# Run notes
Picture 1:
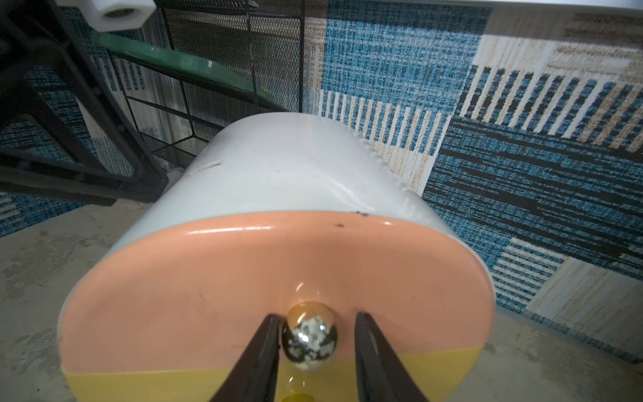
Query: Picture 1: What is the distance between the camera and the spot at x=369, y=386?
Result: 0.071 m
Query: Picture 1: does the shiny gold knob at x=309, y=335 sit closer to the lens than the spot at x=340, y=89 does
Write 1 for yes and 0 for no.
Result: 1
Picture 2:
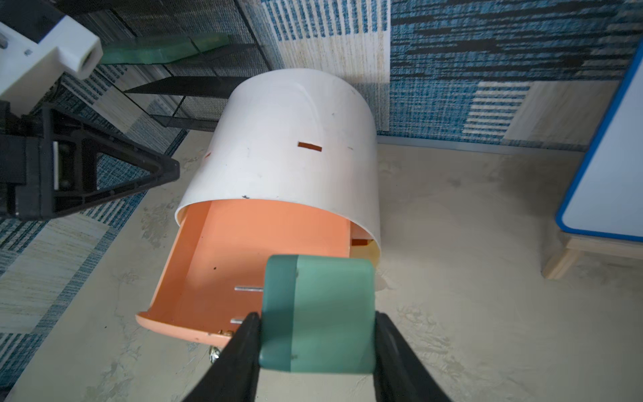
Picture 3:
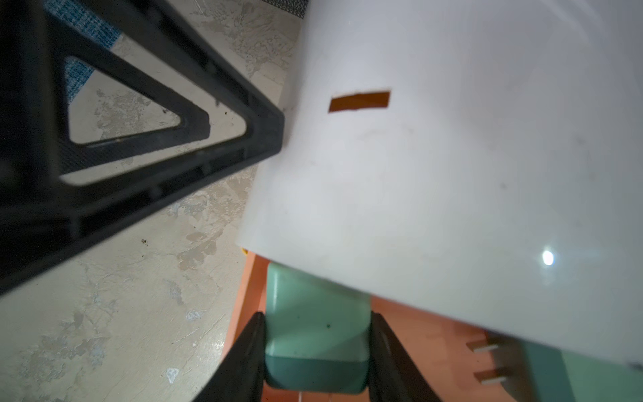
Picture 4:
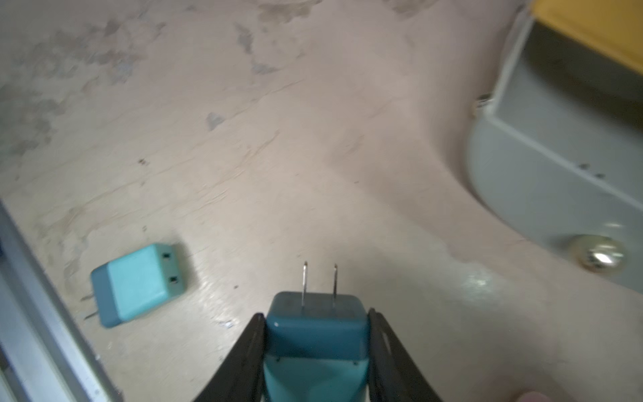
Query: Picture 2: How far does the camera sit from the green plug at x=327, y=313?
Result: 0.080 m
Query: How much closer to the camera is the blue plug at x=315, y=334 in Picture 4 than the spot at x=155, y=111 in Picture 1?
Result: 0.493 m
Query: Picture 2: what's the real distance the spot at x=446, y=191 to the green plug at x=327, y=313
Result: 0.401 m
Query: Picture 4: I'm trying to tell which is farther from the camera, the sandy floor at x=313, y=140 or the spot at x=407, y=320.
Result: the sandy floor at x=313, y=140
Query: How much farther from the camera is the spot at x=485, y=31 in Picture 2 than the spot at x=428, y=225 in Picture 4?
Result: 0.113 m
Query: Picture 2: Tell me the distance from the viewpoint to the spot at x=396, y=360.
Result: 0.066 m
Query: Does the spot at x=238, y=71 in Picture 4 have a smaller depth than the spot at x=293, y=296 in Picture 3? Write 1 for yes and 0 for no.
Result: 0
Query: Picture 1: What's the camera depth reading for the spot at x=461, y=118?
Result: 0.324 m
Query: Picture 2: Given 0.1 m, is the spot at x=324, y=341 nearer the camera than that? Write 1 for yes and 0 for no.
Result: 1
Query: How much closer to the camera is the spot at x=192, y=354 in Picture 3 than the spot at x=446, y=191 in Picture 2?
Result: 0.109 m
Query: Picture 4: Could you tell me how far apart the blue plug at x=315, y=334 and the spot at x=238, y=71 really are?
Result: 0.239 m
